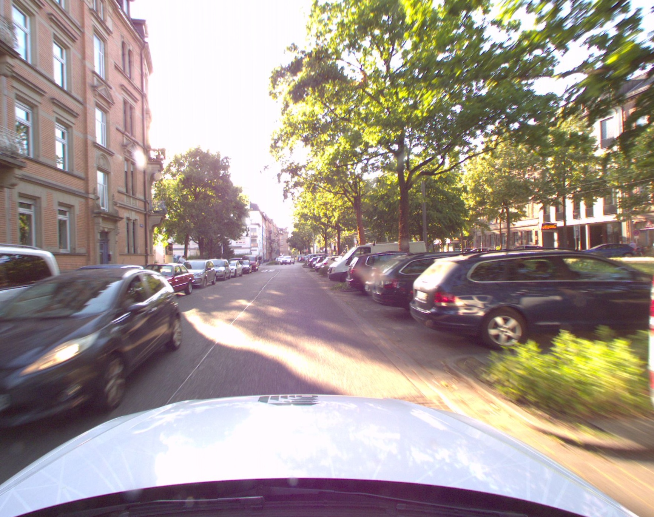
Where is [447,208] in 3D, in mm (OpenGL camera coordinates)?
(9799, 4141, -32094)

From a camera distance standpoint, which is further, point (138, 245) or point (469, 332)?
point (138, 245)

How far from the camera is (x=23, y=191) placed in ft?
40.8

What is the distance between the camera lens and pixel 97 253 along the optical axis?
17112mm

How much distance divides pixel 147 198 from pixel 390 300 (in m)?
21.2

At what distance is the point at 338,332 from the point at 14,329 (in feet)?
17.6

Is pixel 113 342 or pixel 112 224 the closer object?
pixel 113 342

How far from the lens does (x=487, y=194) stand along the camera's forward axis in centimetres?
3983

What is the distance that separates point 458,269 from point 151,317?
4.70 m

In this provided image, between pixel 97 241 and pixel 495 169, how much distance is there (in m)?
39.3

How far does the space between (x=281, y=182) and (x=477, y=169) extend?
23.7m

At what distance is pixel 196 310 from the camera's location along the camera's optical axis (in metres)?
10.5

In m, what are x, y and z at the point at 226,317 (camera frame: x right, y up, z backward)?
(-2.63, -1.49, -9.19)

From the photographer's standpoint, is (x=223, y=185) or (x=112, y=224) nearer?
(x=112, y=224)

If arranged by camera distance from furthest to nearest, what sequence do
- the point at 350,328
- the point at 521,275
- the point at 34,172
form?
the point at 34,172 → the point at 350,328 → the point at 521,275

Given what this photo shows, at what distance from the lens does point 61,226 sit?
50.6ft

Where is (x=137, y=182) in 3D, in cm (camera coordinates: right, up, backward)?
(-1247, 490, -2257)

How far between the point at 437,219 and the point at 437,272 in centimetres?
2379

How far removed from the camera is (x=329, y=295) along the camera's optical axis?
14496mm

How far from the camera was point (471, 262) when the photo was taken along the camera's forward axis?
6.15 metres

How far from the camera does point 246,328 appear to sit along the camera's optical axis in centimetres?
771

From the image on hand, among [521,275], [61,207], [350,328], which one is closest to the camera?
[521,275]

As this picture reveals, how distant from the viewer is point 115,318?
3916 millimetres
